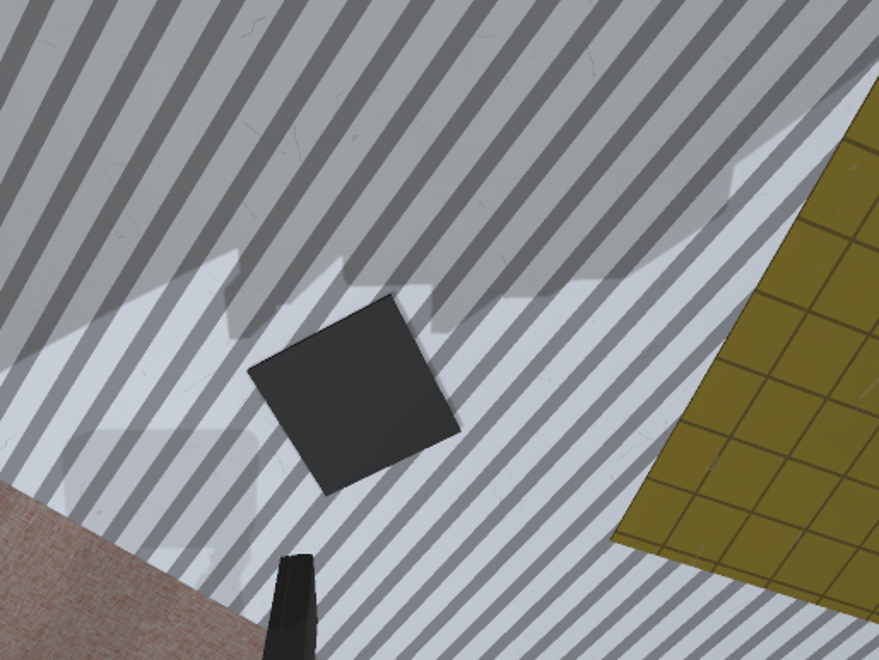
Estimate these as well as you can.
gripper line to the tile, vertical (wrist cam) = Up: 3 millimetres.
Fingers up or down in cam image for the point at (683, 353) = Up.
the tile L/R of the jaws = Right.
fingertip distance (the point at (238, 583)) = 144 millimetres.
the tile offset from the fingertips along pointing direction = 111 millimetres.
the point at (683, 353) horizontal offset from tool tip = Right: 172 millimetres.
